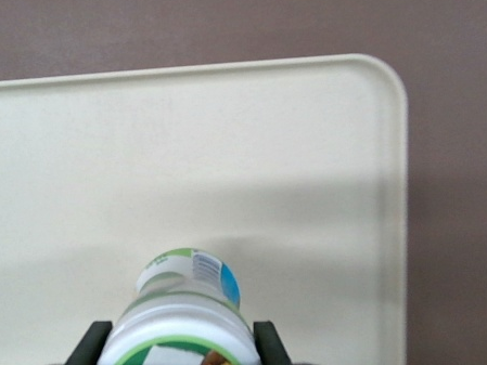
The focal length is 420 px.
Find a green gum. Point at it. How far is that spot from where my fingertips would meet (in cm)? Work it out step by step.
Where the fingertips would meet: at (184, 335), depth ~ 15.5 cm
Green gum: at (179, 360), depth ~ 12.0 cm
Forward = object depth - fingertip depth = 12.0 - 15.5 = -3.5 cm
Right of the fingertips ~ 0.1 cm
Down from the fingertips ~ -0.5 cm
Straight-line distance = sqrt(forward**2 + right**2 + down**2) = sqrt((-3.5)**2 + 0.1**2 + (-0.5)**2) = 3.5 cm
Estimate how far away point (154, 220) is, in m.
0.286
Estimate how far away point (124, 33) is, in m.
0.268
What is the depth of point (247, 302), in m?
0.295
